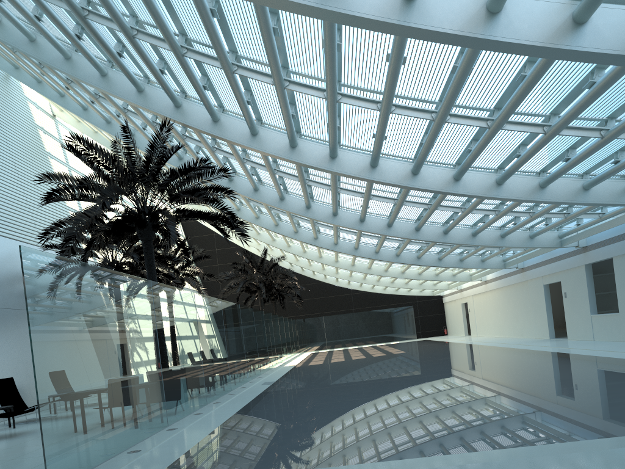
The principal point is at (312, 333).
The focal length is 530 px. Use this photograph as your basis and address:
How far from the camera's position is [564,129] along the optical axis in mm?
9110

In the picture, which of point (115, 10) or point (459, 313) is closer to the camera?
point (115, 10)

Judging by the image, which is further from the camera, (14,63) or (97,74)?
(14,63)

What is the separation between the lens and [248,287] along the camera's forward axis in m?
31.5

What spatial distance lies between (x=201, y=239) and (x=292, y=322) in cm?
1145

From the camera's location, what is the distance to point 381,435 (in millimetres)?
6832

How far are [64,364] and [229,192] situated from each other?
27.1 feet

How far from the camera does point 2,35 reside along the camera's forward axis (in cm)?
1259

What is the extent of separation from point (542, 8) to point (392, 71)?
7.38ft

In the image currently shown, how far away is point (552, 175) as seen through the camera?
11245 mm

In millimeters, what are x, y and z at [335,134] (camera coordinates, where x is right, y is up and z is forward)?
(477, 4038, 10807)

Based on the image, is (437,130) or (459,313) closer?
(437,130)

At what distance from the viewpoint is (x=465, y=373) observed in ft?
42.8

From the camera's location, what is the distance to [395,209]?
623 inches

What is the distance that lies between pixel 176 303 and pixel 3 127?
14.3 metres

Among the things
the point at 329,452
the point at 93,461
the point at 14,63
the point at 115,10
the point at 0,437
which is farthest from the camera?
the point at 14,63

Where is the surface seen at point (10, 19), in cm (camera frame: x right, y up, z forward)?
(-663, 689, 1169)

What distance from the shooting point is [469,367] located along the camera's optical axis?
47.5 feet

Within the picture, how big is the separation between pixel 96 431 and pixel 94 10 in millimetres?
7979

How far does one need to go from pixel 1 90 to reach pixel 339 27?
739 inches

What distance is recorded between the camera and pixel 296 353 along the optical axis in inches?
1541

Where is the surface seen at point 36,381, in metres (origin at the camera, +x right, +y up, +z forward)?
(-2.93, -0.51, 5.65)

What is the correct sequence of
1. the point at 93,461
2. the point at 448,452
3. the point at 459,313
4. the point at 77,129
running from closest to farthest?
1. the point at 448,452
2. the point at 93,461
3. the point at 77,129
4. the point at 459,313
